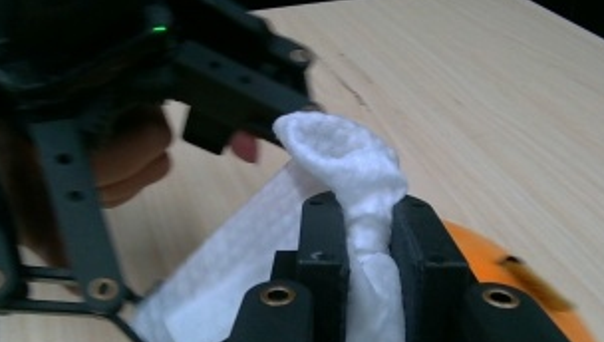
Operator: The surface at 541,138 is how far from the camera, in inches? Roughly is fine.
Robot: 13 in
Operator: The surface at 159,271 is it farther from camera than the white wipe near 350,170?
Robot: yes
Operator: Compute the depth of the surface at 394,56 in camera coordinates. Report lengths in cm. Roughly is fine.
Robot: 42 cm
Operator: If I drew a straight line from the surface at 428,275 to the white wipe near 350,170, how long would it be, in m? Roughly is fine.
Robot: 0.04 m
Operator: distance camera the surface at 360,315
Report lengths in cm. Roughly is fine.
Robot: 8 cm
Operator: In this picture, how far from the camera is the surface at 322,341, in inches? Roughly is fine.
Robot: 3 in
